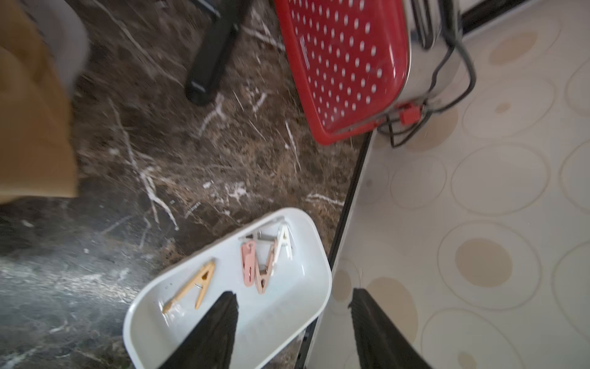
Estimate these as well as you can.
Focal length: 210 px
If a wipe transition reveals the image starting from the right edge, is the gripper revealed before or after the yellow clothespin at column 201, row 279?
Answer: before
Which way should I slide the picture under the crop box to centre the yellow clothespin at column 201, row 279, right or left?
Answer: right
